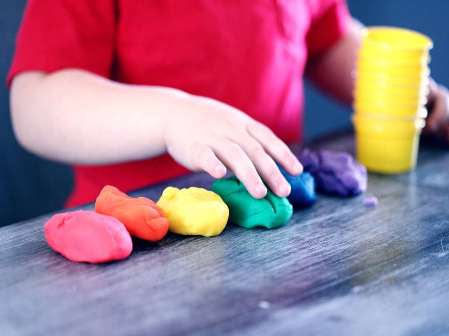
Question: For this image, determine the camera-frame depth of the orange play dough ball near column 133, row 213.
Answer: 58.2 centimetres

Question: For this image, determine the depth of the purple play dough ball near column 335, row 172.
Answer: 67.1 centimetres

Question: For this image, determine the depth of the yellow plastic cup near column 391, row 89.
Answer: 72.0 centimetres

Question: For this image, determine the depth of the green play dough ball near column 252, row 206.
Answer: 60.4 centimetres

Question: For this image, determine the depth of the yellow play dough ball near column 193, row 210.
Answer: 58.8 centimetres

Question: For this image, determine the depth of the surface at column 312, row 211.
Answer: 64.1 centimetres

